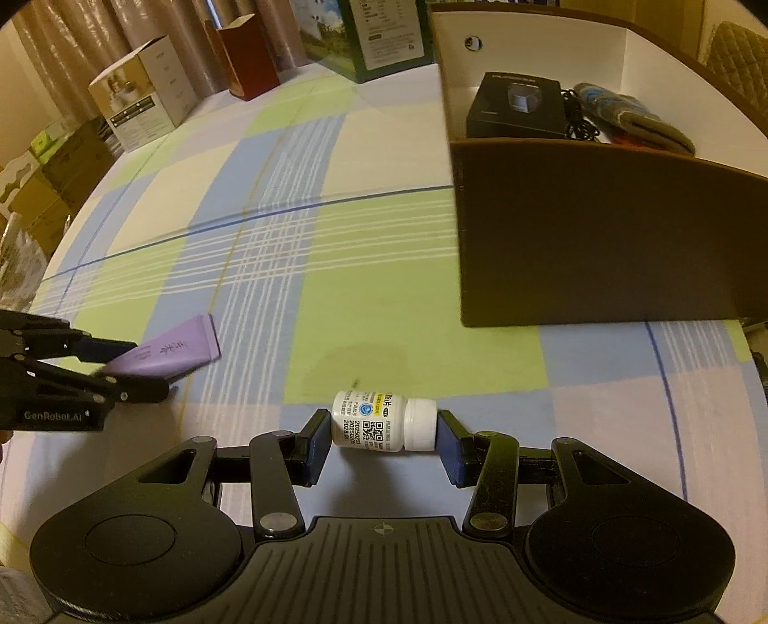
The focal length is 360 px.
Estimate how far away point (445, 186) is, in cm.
27.0
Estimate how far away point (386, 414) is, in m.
0.14
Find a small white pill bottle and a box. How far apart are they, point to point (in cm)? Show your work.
Small white pill bottle: pixel (374, 421), depth ≈ 13.9 cm
Box: pixel (145, 94), depth ≈ 41.8 cm
Gap across the image ≈ 60.9 cm
Depth gap = 41.8 − 13.9 = 27.9 cm
Straight-line distance = √(gap across the image² + depth gap²) = √(60.9² + 27.9²) = 67.0 cm
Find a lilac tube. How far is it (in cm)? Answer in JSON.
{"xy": [187, 347], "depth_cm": 22.1}
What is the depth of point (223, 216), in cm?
31.0
